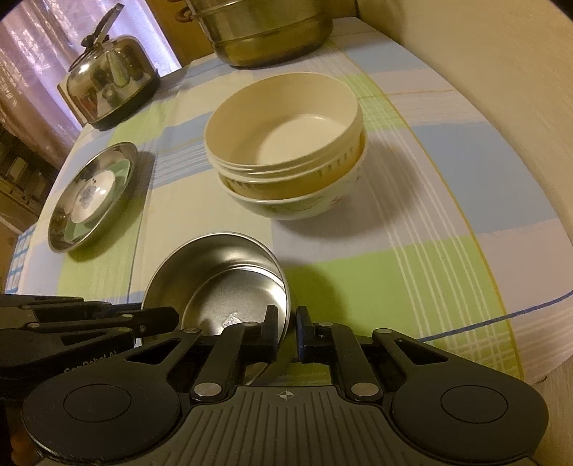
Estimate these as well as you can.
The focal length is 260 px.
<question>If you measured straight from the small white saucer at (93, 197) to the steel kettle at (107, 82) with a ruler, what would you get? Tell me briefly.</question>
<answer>approx 29.0 centimetres</answer>
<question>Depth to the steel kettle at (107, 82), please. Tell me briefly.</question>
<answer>Close to 40.7 centimetres.</answer>
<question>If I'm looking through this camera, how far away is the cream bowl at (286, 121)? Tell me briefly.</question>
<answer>Roughly 22.8 centimetres.</answer>
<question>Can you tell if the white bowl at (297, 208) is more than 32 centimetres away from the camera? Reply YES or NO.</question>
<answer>NO.</answer>
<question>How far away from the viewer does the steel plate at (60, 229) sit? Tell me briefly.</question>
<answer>It's about 32.9 centimetres away.</answer>
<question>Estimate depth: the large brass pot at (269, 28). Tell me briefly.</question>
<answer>33.6 centimetres.</answer>
